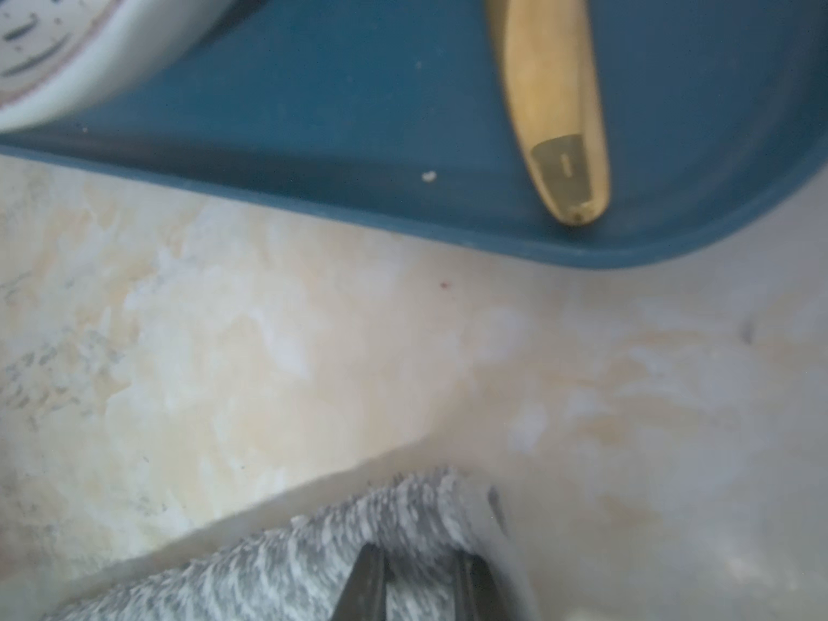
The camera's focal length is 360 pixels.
If the robot kept only the right half of the image, would the wooden handle still be visible? Answer: yes
Assuming x increases rightward, does the speckled plate located at (x=4, y=67) have a smaller x-coordinate than the image's centre pixel? Answer: yes
For someone looking through this camera's viewfinder, is the wooden handle on their left or right? Answer: right
The speckled plate located at (x=4, y=67) would end up on which side, left or right, if the picture were turned through 360°? Answer: left
